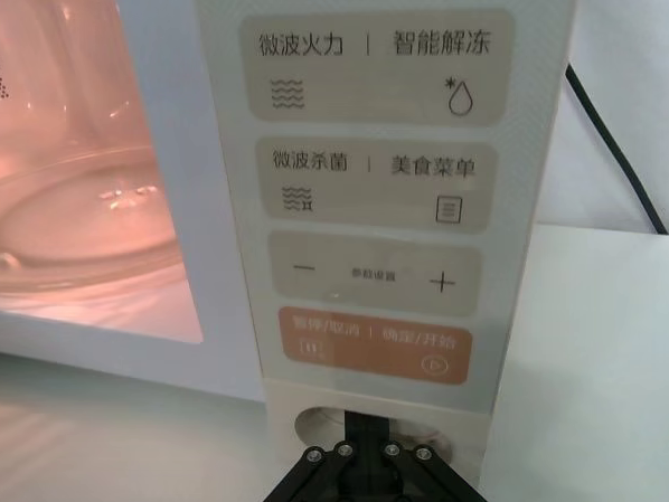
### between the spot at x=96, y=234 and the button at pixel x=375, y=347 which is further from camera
The spot at x=96, y=234

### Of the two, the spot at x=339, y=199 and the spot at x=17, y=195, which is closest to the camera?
The spot at x=339, y=199

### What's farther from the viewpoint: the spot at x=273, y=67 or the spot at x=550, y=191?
The spot at x=550, y=191

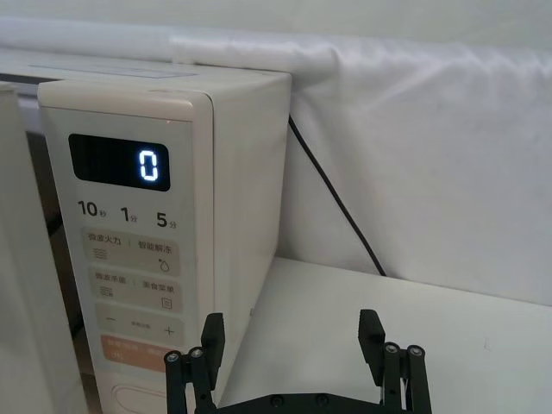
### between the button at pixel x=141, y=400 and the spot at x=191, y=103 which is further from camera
The button at pixel x=141, y=400

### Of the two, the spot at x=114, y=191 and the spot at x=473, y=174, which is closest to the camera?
The spot at x=114, y=191

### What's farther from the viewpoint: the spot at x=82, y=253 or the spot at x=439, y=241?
The spot at x=439, y=241

